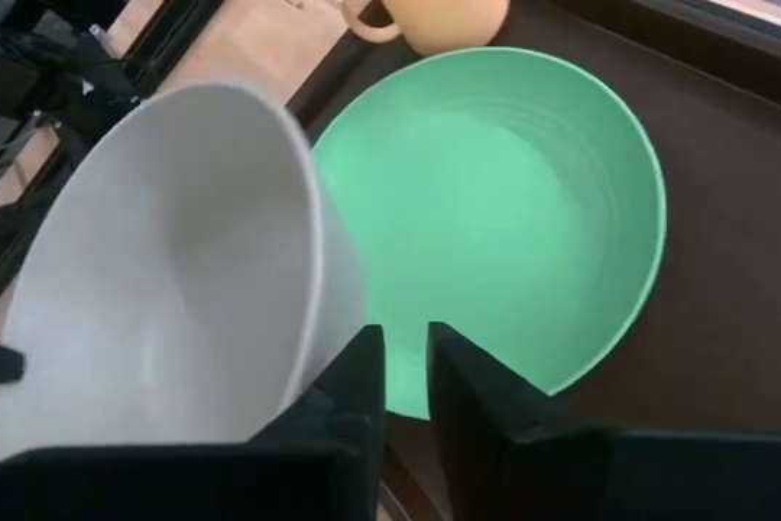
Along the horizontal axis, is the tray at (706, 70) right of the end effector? Yes.
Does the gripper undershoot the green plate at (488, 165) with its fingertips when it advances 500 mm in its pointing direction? No.
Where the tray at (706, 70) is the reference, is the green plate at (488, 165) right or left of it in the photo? Left.
